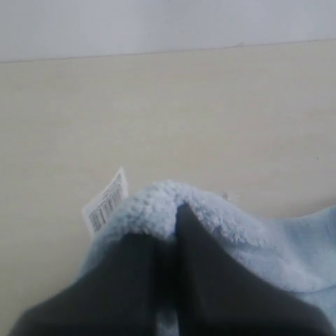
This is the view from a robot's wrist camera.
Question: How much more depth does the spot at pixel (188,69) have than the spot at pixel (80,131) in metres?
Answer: Approx. 0.121m.

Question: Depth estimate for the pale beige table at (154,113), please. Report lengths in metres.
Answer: Approx. 0.631m.

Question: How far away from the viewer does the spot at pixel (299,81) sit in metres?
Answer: Approx. 0.711m.

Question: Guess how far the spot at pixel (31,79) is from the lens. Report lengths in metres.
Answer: Approx. 0.672m.

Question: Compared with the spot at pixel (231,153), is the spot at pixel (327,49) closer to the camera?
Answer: No.

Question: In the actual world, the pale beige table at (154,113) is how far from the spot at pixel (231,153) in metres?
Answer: Approx. 0.161m.

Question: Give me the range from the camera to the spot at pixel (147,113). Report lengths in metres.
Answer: Approx. 0.630m.

